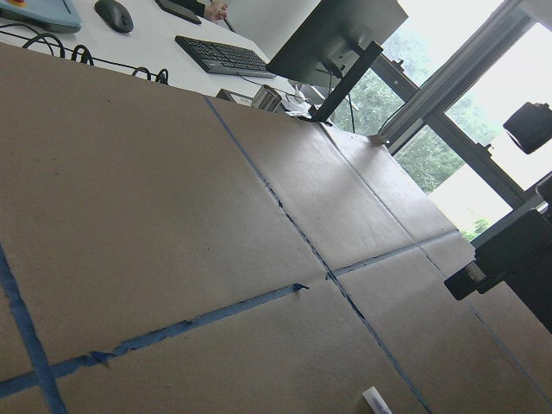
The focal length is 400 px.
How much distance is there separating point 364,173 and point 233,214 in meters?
0.57

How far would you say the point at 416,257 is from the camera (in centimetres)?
84.6

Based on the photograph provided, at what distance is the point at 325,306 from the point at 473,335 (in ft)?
1.31

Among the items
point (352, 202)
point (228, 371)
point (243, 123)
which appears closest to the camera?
point (228, 371)

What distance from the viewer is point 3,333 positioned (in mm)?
267

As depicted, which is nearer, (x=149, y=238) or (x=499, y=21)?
(x=149, y=238)

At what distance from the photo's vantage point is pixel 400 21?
47.61 inches

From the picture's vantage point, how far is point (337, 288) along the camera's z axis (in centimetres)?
56.8

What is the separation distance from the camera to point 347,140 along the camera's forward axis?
1134mm

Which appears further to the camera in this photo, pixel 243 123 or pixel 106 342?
pixel 243 123

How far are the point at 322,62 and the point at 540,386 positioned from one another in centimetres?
91.5

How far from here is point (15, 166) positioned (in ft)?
1.20

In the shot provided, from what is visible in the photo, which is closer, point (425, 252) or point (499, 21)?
point (425, 252)

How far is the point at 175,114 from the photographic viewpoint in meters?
0.62

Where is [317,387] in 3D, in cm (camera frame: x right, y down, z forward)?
(4.3, 18.4, 41.4)

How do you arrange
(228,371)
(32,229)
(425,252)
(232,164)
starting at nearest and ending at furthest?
(32,229) → (228,371) → (232,164) → (425,252)

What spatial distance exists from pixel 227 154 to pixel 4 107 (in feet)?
1.00

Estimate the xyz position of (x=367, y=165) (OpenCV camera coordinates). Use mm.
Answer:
(250, -120, 1096)

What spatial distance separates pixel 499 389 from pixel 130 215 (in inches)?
25.74

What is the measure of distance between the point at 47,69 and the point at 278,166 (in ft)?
1.24

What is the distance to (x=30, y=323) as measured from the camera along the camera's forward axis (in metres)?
0.28

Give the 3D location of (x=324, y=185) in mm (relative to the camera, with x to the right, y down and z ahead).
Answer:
(96, -46, 798)

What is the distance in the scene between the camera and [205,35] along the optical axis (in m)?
1.32
